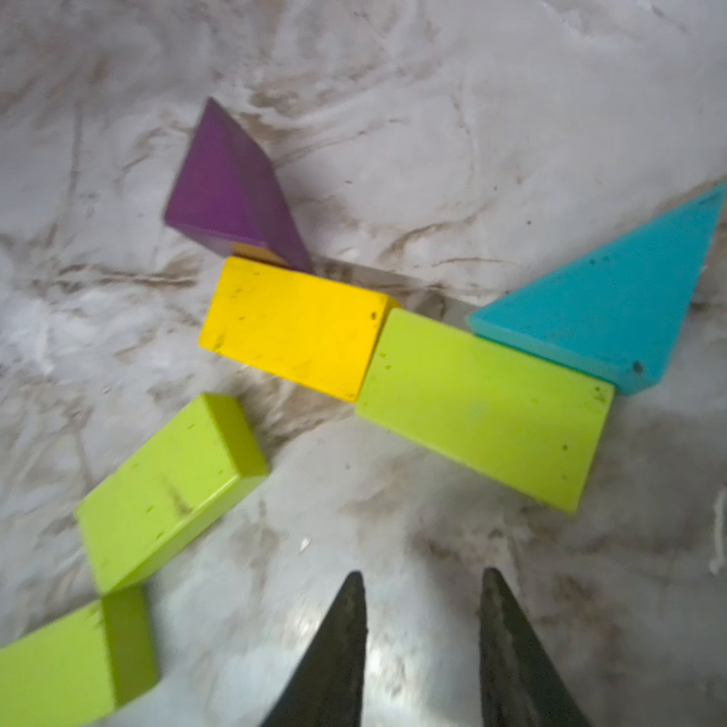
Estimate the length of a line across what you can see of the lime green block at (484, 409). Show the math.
Real span ≈ 5.9 cm
Opposite edges: (369, 368), (595, 450)
Span in the image = √((595 − 369)² + (450 − 368)²) = 240 px
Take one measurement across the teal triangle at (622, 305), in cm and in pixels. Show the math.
Real span ≈ 2.7 cm
Opposite edges: (594, 251), (660, 377)
Span in the image = √((660 − 594)² + (377 − 251)²) = 142 px
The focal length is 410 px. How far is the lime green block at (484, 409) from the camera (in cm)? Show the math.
Distance = focal length × real span / span in the image = 410 × 5.9 / 240 = 10.1 cm
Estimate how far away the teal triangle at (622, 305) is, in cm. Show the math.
Distance = focal length × real span / span in the image = 410 × 2.7 / 142 = 7.8 cm
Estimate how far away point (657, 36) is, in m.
0.119
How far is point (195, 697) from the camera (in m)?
0.127
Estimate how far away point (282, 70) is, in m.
0.160
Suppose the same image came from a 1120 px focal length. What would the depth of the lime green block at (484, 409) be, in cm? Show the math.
Distance = focal length × real span / span in the image = 1120 × 5.9 / 240 = 27.5 cm
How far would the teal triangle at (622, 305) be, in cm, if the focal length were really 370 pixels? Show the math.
Distance = focal length × real span / span in the image = 370 × 2.7 / 142 = 7.0 cm
